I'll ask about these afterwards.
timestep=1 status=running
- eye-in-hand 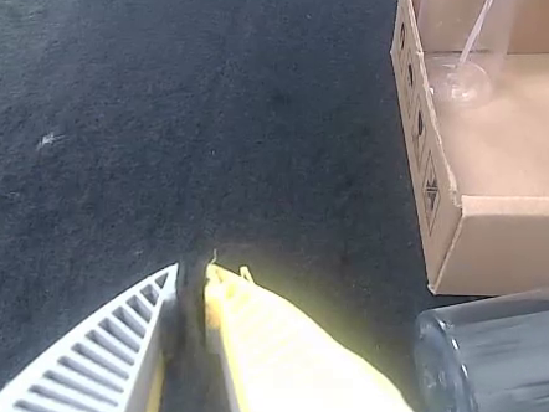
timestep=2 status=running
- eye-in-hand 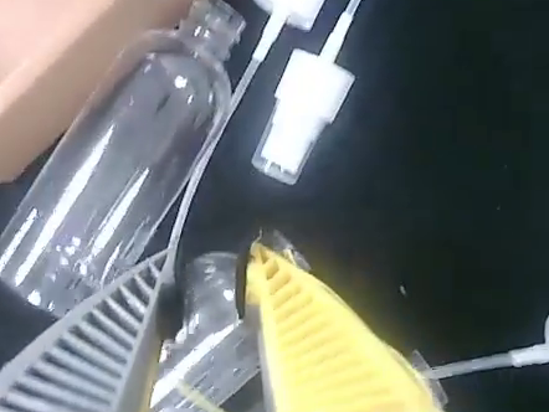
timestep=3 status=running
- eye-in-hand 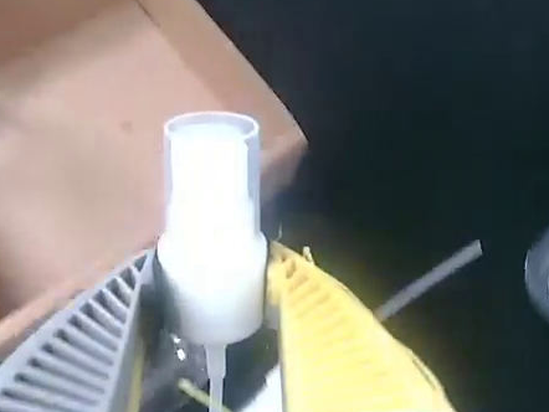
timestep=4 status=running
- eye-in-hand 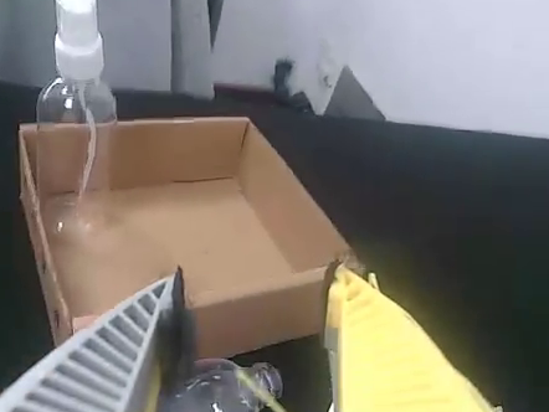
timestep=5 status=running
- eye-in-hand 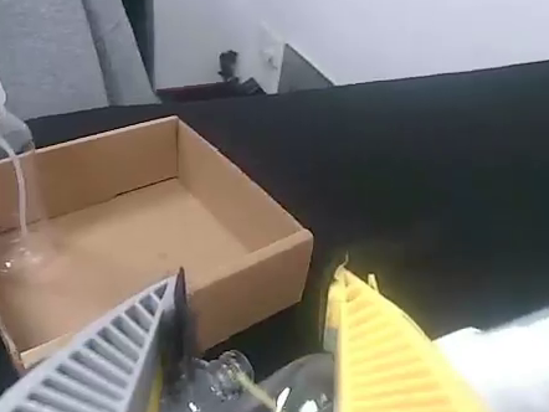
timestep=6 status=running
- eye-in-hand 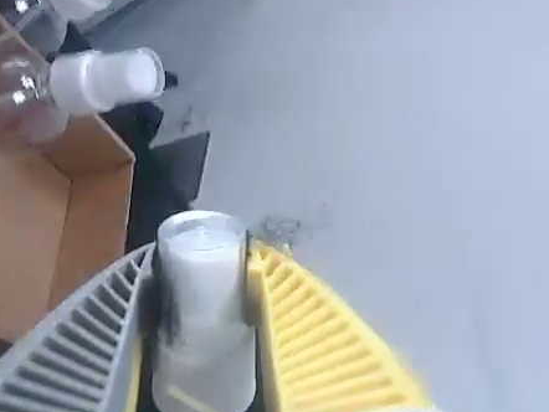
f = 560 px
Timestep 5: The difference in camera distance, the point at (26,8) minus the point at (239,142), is 17.4 cm.
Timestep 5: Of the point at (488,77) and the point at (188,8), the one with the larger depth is the point at (188,8).
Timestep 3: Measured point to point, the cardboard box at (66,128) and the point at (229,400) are 16.8 cm apart.
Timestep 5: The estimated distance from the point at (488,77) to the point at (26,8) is 52.7 cm.
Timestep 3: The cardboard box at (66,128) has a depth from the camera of 30.6 cm.
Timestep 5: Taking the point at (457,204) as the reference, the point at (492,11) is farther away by 50.9 cm.
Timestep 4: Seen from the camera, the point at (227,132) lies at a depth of 43.1 cm.
